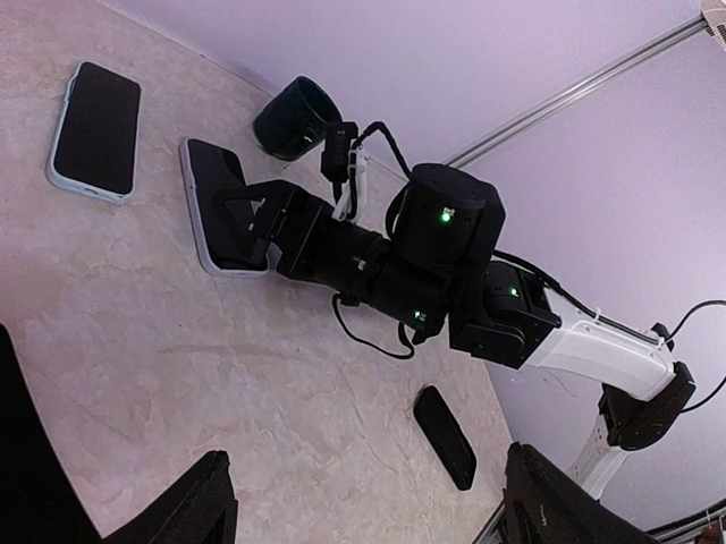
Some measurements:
distance from camera to the spot at pixel (145, 264) (millimetres): 271
less depth (the spot at pixel (406, 411) vs the spot at pixel (104, 82)): spot at pixel (104, 82)
the spot at pixel (272, 431) depth estimate (millimetres): 299
